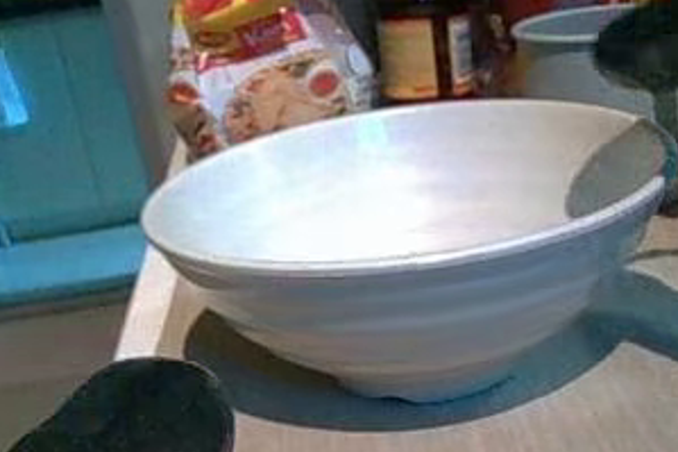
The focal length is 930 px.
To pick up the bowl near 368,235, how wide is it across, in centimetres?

12 centimetres.

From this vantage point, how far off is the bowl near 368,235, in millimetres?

346 millimetres.

